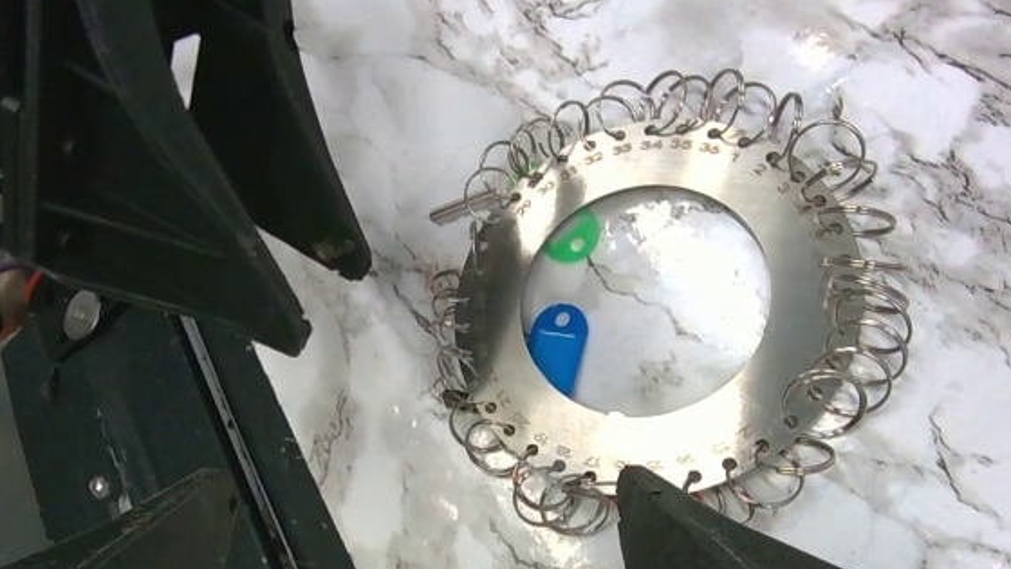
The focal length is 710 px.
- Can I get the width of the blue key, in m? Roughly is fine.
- 0.02 metres.
